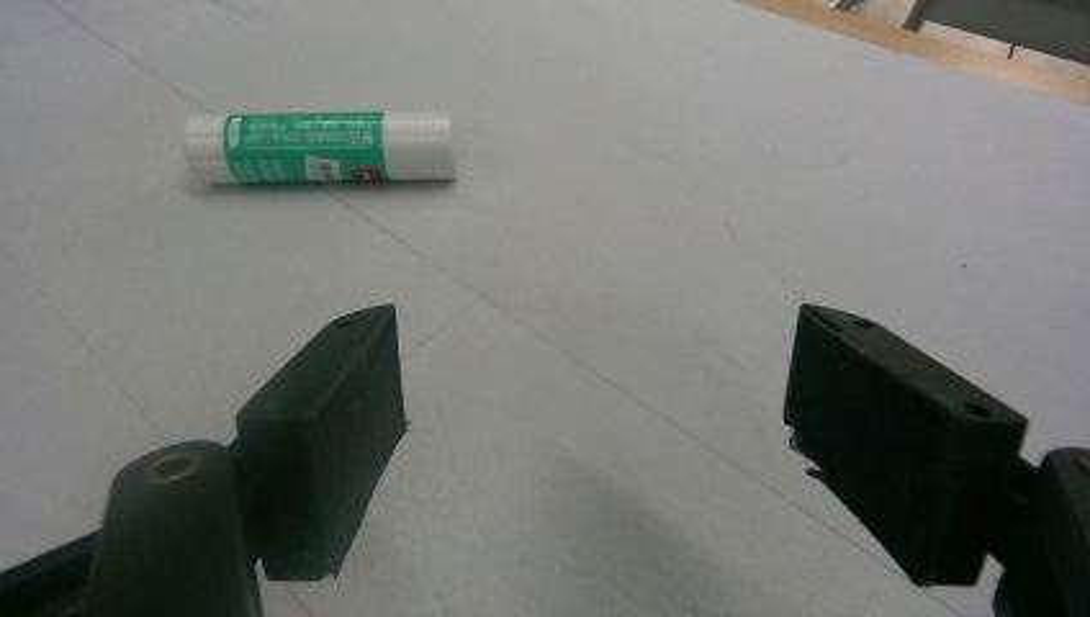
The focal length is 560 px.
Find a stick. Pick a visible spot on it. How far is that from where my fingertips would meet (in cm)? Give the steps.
Where the fingertips would meet: at (588, 340), depth ~ 11.2 cm
Stick: at (320, 145), depth ~ 20.2 cm
Ahead = object depth - fingertip depth = 20.2 - 11.2 = 9.0 cm
Right of the fingertips ~ -9.0 cm
Down from the fingertips ~ -6.5 cm
Straight-line distance = sqrt(ahead**2 + right**2 + down**2) = sqrt(9.0**2 + (-9.0)**2 + (-6.5)**2) = 14.3 cm
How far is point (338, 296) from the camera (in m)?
0.181
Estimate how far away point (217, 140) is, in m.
0.199
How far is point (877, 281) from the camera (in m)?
0.198
